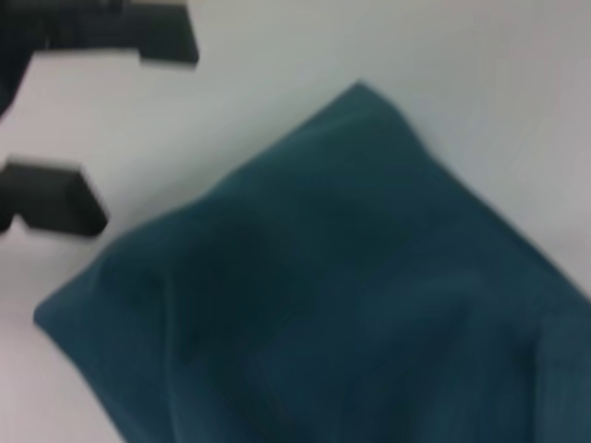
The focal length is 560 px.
- What depth does the camera see the surface at (153, 150) at? (in millimetres)
- 337 millimeters
- What depth does the camera see the surface at (419, 231) at? (in millimetres)
- 299 millimeters
- What depth does the camera see the surface at (338, 314) at? (in millimetres)
- 277 millimeters
- What depth does the camera see the surface at (392, 142) at? (in millimetres)
- 322 millimeters
